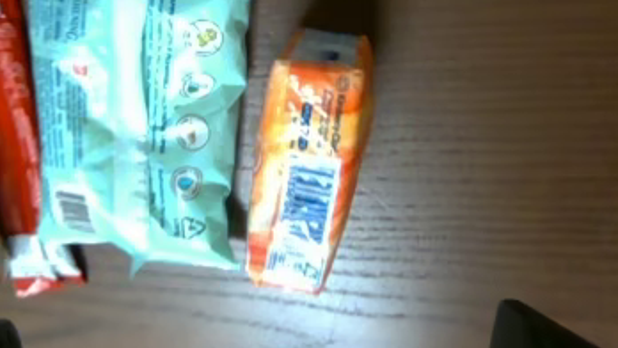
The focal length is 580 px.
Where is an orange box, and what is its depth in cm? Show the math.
Pixel: (316, 100)
Opposite edges: (258, 153), (358, 167)
Size in pixels = √((358 − 258)² + (167 − 153)²) = 101 px
Physical size ≈ 2.9 cm
Distance = focal length × physical size ÷ size in pixels = 580 × 2.9 ÷ 101 = 16.7 cm
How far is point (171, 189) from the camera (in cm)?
20.8
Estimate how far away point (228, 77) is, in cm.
19.9
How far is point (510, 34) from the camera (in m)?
0.190
